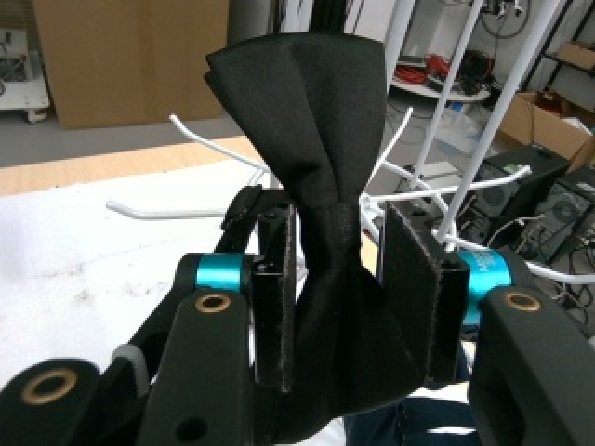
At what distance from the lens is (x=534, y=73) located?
2.784m

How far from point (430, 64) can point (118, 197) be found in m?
2.647

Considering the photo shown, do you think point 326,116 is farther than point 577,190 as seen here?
No

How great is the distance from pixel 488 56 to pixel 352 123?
3.312 meters

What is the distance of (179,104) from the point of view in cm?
194.8

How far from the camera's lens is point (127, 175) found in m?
0.519

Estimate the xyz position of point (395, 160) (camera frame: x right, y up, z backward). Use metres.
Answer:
(0.508, 0.324, -2.101)

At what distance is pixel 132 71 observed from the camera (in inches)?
68.98

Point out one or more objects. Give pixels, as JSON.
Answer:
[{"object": "black bow tie", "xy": [324, 186]}]

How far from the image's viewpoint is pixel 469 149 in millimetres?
2345

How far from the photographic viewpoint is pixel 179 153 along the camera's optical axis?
600 millimetres

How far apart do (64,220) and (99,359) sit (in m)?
0.186

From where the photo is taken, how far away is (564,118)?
230.7cm

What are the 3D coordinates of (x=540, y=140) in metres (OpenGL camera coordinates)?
(1.340, 0.457, -2.212)

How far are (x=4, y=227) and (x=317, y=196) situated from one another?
437 mm

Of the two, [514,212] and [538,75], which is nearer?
[514,212]

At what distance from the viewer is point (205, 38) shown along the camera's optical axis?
5.948 feet

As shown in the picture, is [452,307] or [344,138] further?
[344,138]
